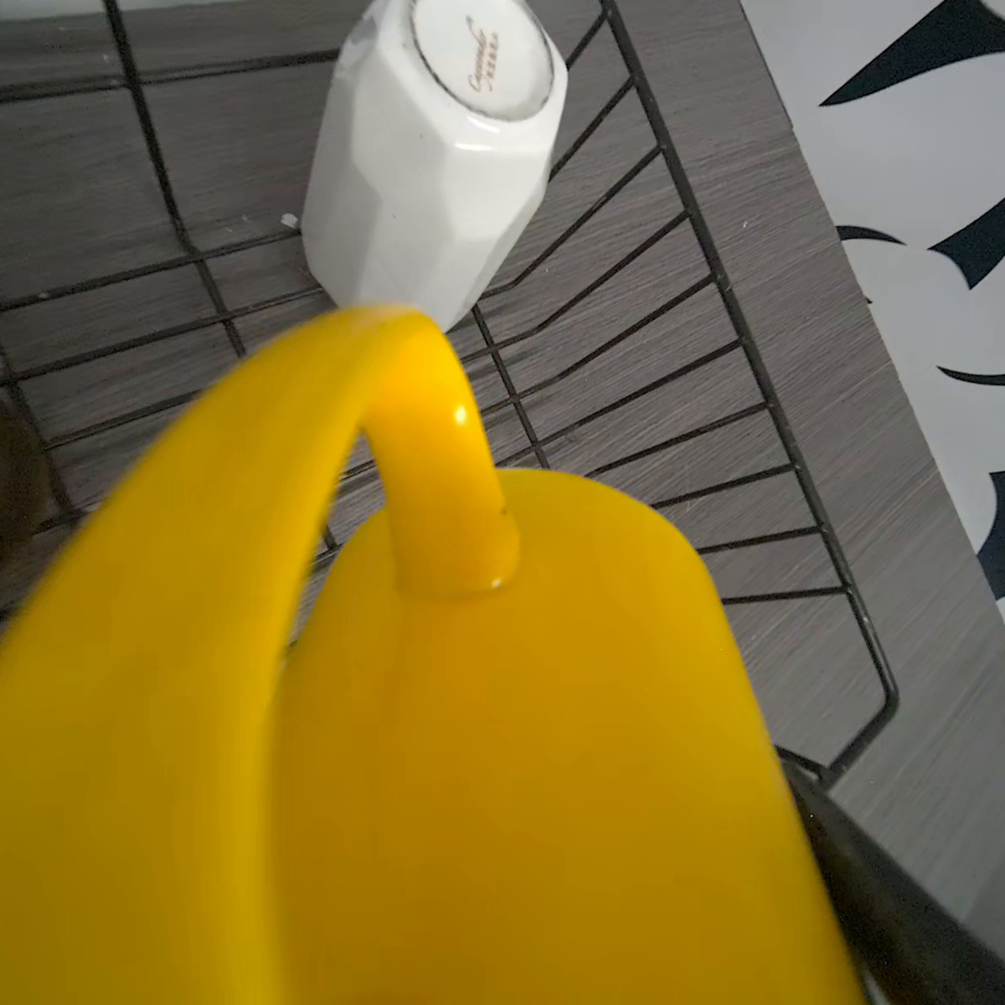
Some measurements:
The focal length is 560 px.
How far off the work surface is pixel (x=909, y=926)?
226 mm.

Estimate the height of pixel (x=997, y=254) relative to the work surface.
58 mm.

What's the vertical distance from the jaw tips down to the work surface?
176 mm.

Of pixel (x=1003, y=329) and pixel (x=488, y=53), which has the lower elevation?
Pixel (x=1003, y=329).

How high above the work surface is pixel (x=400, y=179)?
116 mm.

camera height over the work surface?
270 mm.

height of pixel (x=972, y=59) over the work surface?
87 mm.

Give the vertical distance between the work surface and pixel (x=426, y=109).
134 mm.

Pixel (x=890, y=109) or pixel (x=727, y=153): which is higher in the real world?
Pixel (x=890, y=109).

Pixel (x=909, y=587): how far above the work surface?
0 mm.

